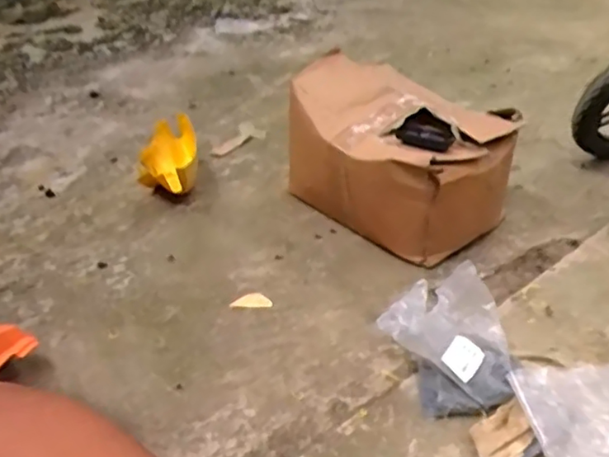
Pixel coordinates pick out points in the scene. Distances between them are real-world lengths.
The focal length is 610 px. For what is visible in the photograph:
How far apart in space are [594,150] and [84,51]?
79.73 inches

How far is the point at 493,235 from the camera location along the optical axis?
127.0cm

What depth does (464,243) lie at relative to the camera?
123.3cm

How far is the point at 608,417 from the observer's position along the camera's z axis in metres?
0.86

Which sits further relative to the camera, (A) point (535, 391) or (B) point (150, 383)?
(B) point (150, 383)

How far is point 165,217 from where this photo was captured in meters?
1.38

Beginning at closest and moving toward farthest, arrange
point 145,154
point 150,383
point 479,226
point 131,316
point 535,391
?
point 535,391 → point 150,383 → point 131,316 → point 479,226 → point 145,154

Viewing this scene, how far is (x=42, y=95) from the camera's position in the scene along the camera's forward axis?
2131 mm

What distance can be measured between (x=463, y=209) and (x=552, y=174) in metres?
0.44

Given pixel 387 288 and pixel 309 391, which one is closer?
pixel 309 391

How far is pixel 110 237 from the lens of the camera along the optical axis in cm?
133.5

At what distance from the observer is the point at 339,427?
2.908ft

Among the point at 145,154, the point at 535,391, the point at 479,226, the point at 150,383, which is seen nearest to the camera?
the point at 535,391

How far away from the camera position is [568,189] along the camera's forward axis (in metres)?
1.43

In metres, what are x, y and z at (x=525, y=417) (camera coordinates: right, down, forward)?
(0.306, 0.262, 0.846)

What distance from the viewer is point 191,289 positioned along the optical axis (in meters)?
1.17

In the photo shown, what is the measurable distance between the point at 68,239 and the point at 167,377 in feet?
1.58

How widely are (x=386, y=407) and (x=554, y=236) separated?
578 mm

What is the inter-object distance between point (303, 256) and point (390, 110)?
1.136 ft

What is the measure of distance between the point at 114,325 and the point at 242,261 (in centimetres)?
27.6

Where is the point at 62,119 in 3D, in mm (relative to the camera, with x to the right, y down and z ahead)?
(-816, -368, 2056)

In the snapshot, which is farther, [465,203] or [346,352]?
[465,203]

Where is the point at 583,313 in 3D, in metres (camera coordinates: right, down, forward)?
(0.480, 0.147, 1.052)
